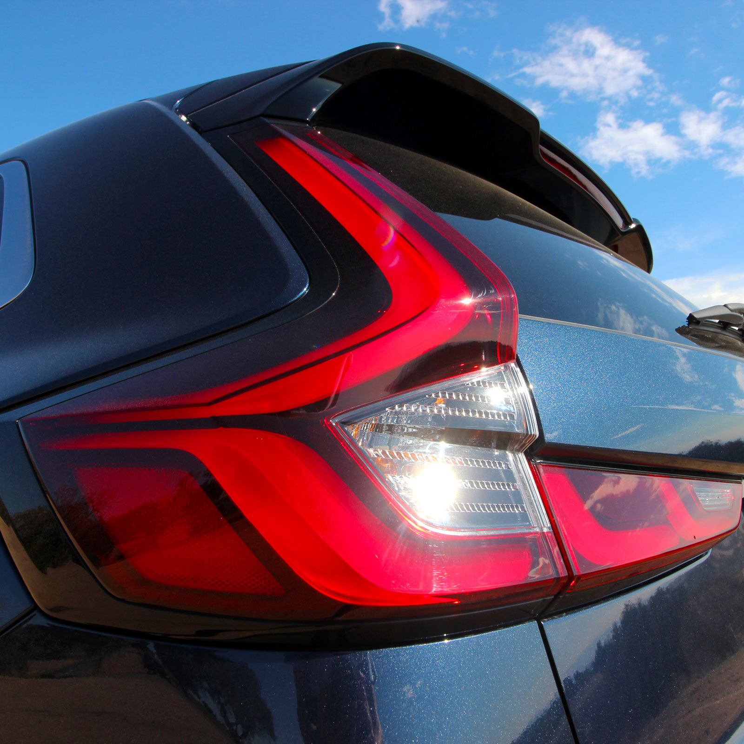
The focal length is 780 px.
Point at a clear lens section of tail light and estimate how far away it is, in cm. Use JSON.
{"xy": [455, 453], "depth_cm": 61.4}
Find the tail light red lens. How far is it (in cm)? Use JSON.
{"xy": [323, 448], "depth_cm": 58.2}
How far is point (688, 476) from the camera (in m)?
0.755
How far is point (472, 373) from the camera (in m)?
0.622
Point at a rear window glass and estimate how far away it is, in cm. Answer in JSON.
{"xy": [532, 249], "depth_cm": 90.3}
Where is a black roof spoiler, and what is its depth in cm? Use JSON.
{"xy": [430, 129], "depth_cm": 104.4}
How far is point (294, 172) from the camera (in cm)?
75.7
